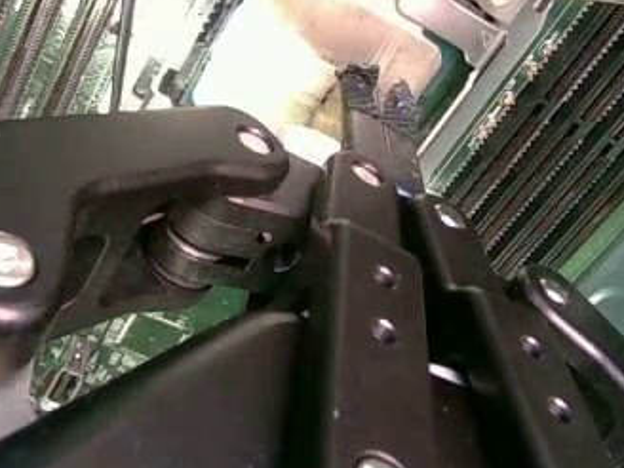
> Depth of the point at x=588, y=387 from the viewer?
About 11.1 cm from the camera.
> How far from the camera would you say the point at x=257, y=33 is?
I'd say 15.3 cm.
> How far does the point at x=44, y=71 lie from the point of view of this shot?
It's about 16.2 cm away.
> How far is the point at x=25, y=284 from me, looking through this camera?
6.9 cm.
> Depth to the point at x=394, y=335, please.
I'd estimate 8.5 cm.
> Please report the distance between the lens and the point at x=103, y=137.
Depth: 9.4 cm.
